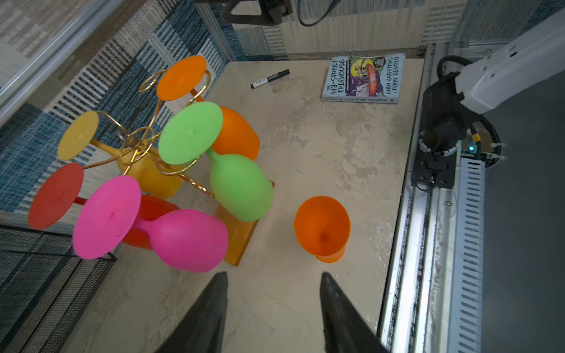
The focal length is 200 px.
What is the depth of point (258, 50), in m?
0.82
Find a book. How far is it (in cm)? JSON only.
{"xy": [365, 80], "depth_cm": 55.2}
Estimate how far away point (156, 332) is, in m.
0.48
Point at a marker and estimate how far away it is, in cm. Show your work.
Pixel: (285, 72)
Endpoints: (251, 86), (289, 70)
Size in pixels = √((289 − 251)² + (86 − 70)²) = 41 px
Actual size ≈ 14.5 cm
Distance from the camera = focal length × actual size ÷ size in pixels = 200 × 14.5 ÷ 41 = 70.7 cm
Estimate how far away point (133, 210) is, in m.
0.18
